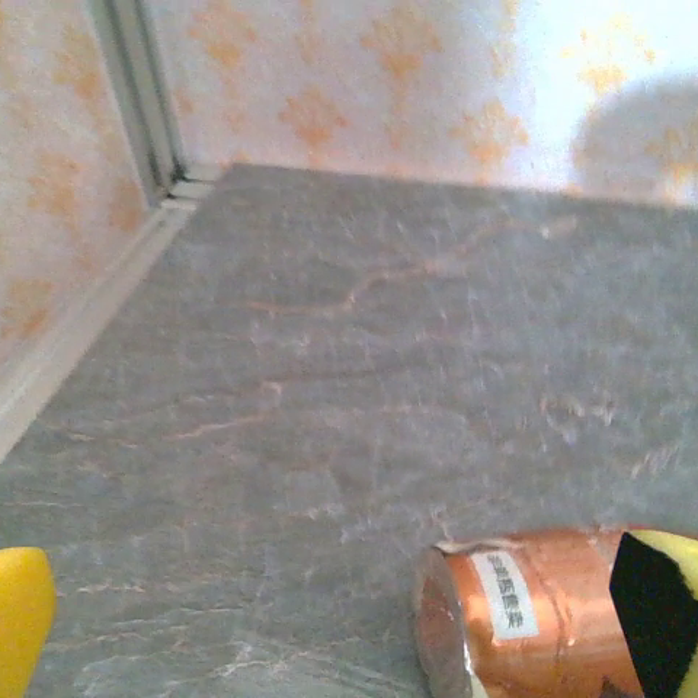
Input: What horizontal-and-vertical displacement aligns the gripper with the copper-labelled bottle at [519, 618]?
A) 0.057 m left, then 0.073 m down B) 0.057 m left, then 0.073 m up C) 0.057 m right, then 0.073 m up D) 0.057 m right, then 0.073 m down
Output: D) 0.057 m right, then 0.073 m down
